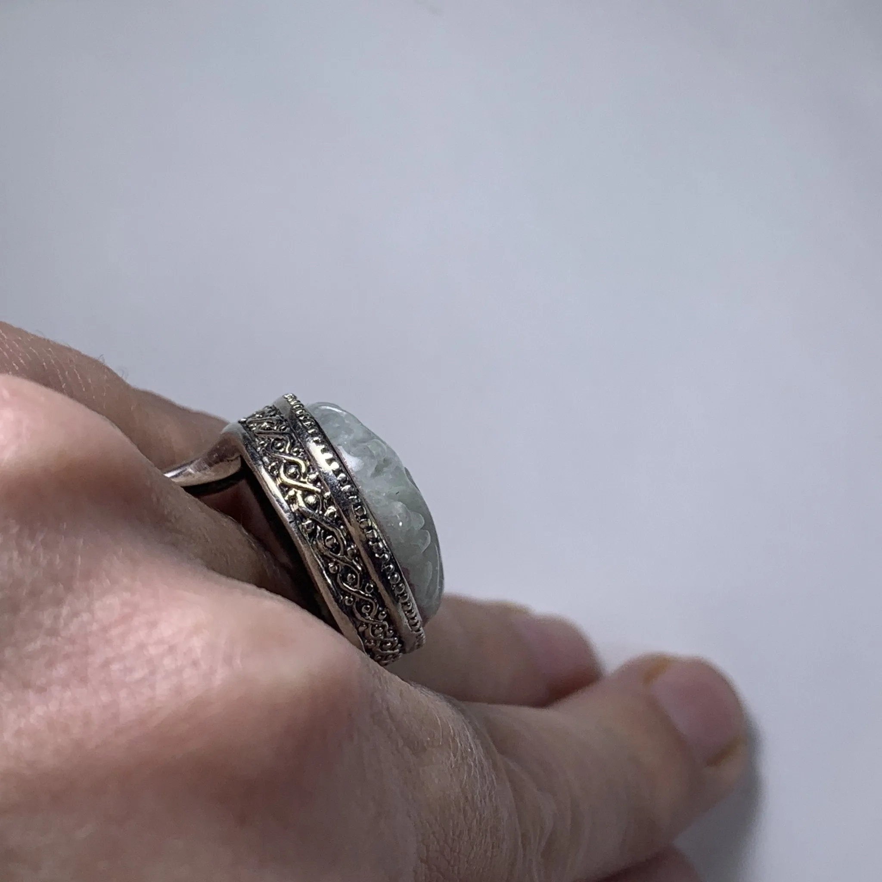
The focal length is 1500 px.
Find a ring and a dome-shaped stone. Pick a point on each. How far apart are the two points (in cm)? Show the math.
Ring: at (337, 517), depth ≈ 13.6 cm
Dome-shaped stone: at (390, 502), depth ≈ 13.9 cm
Offset across the image ≈ 0.5 cm
Depth offset = 13.9 − 13.6 = 0.3 cm
Distance = √(offset across the image² + depth offset²) = √(0.5² + 0.3²) = 0.6 cm
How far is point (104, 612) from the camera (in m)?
0.116
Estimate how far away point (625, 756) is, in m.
0.175
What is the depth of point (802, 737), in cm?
17.2
